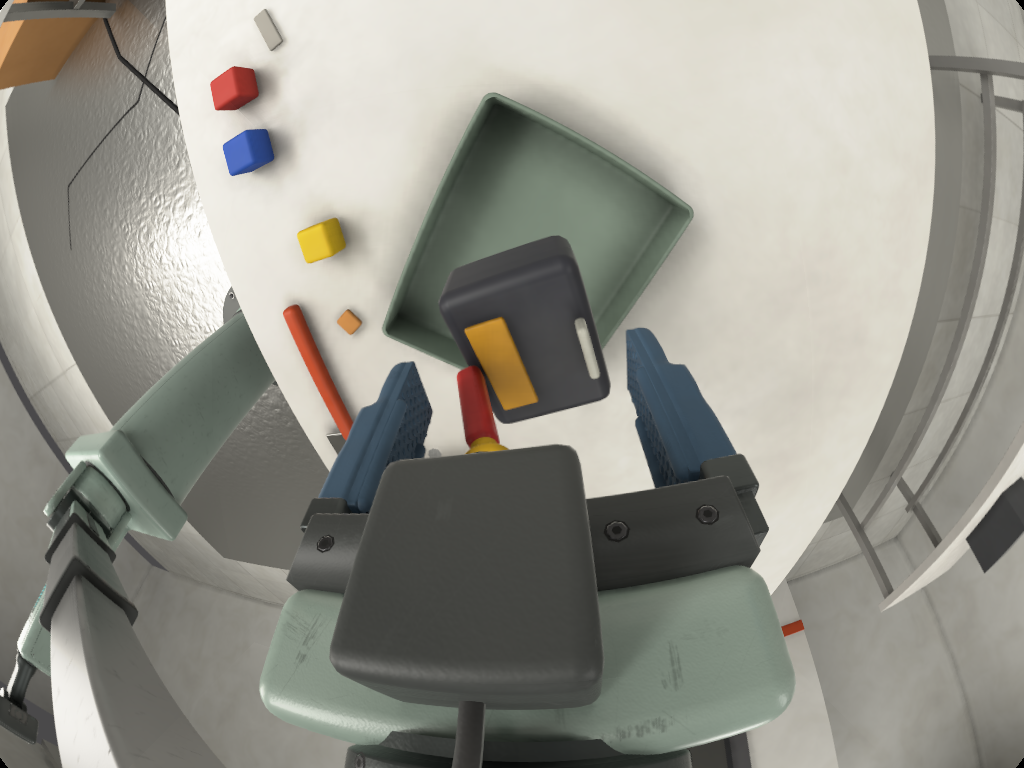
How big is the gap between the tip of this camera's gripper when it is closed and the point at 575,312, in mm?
41

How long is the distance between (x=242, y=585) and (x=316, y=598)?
14.720 feet

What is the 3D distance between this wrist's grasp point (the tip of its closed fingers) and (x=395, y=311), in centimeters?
21.3

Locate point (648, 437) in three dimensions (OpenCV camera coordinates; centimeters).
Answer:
(4.7, 1.8, 12.5)

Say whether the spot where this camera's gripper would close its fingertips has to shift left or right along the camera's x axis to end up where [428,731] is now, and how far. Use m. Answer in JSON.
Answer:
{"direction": "left", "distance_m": 0.017}

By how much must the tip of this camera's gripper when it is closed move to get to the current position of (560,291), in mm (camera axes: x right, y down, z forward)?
(17, -37, 9)

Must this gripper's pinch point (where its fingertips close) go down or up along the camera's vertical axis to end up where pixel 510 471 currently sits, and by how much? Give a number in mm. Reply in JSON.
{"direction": "down", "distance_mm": 17}

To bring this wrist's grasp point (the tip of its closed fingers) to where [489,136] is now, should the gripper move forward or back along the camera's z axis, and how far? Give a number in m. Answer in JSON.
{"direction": "forward", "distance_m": 0.103}

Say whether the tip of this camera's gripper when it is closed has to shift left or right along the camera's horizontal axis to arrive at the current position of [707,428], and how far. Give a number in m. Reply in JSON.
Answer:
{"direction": "right", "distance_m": 0.048}

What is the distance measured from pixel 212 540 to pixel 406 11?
3.648m

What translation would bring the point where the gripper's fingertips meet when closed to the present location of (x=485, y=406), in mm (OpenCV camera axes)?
(-16, 14, 8)

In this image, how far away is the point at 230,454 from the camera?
65.34 inches

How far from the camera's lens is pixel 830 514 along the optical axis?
182.3 cm

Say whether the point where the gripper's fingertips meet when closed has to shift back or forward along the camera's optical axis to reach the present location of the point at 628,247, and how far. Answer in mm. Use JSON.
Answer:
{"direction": "forward", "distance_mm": 151}

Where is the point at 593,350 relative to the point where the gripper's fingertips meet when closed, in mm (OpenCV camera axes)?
(33, -11, 17)

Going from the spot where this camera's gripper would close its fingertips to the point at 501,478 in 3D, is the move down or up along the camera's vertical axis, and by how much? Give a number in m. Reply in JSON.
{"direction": "down", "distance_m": 0.018}

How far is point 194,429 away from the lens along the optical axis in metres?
0.710

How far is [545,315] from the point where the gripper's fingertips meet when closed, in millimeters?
34

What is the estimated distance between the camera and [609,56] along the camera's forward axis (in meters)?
0.219

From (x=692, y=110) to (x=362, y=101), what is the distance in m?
0.278
